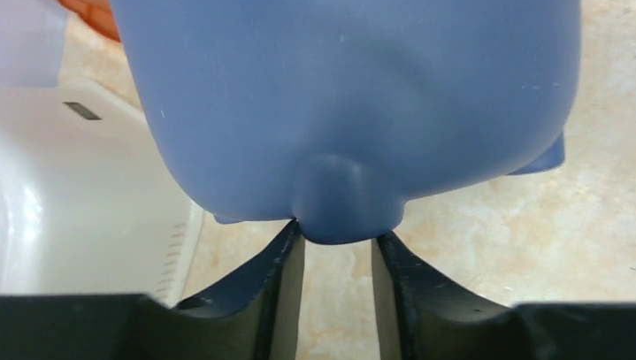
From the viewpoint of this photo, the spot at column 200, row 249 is 16.3 in away.
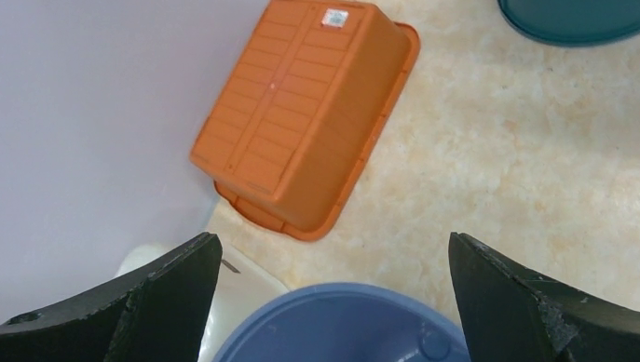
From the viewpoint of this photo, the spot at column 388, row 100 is 24.1 in away.
